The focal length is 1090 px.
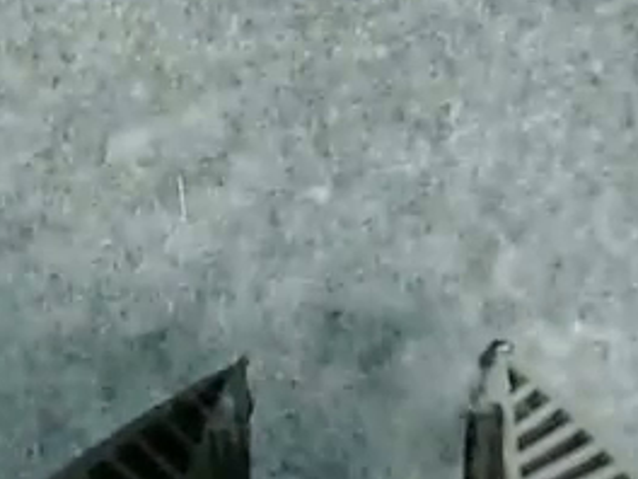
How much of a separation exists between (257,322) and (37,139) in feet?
0.126

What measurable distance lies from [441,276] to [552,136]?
0.070 ft

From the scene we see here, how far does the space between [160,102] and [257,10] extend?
17 mm

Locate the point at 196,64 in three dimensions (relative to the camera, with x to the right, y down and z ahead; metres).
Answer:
(-0.016, -0.023, 0.140)

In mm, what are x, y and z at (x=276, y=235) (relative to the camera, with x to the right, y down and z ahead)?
(-5, 0, 137)

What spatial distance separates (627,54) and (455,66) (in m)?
0.020

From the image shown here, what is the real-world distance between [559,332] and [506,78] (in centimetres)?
3.1

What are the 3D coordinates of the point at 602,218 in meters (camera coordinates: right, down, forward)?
(0.033, -0.002, 0.129)

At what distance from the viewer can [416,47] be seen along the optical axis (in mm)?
134

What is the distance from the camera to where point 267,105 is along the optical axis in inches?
5.42

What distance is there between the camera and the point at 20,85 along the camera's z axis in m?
0.144

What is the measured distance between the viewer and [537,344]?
0.130m

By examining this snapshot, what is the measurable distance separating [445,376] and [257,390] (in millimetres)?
23

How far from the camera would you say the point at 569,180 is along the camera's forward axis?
13.0 centimetres

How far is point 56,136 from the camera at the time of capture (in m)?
0.143

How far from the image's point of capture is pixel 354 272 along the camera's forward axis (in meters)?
0.135

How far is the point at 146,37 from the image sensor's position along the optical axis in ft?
0.463

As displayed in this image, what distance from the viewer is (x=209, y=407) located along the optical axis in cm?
12.3
